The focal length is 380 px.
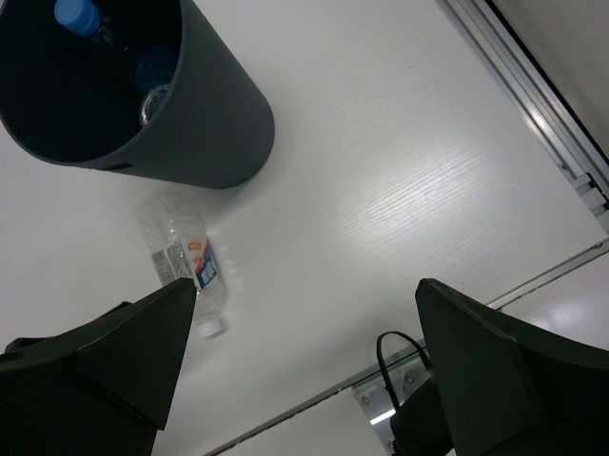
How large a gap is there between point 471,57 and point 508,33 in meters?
0.060

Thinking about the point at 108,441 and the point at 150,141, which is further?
the point at 150,141

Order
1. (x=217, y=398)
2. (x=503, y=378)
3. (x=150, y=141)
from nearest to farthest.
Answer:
(x=503, y=378)
(x=150, y=141)
(x=217, y=398)

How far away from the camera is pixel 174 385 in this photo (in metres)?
0.125

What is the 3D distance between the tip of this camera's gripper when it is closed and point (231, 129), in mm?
278

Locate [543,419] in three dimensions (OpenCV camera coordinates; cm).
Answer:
(4.4, 3.6, 7.0)

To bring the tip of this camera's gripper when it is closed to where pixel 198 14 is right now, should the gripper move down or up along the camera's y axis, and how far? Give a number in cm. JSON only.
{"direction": "up", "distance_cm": 19.8}

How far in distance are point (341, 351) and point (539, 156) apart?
33.3cm

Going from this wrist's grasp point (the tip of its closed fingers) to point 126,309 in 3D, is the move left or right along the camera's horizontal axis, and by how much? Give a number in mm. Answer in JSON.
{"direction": "left", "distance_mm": 52}

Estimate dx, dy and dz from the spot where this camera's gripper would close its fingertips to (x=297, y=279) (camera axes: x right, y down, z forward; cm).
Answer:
(-1.6, 4.1, 34.4)

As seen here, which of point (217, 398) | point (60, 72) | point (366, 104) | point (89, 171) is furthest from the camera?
point (89, 171)

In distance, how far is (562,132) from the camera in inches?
17.38

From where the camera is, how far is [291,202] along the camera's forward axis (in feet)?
1.635

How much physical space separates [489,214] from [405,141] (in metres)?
0.133

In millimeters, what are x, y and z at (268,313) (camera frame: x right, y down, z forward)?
(-57, 109, 501)

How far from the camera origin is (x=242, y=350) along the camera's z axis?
1.668ft

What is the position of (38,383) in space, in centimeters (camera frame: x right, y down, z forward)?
(-4.7, 2.6, 6.4)

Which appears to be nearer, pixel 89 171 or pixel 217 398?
pixel 217 398

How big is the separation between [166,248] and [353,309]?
0.250 metres

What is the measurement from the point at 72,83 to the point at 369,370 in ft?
1.527

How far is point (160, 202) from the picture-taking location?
1.790ft

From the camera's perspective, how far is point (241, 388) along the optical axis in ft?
1.663

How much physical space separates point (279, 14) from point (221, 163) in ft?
0.825

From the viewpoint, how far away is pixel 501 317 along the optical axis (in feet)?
0.330

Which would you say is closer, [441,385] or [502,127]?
[441,385]

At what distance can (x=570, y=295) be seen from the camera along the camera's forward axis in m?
0.409

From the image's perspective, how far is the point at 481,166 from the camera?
44.3 centimetres
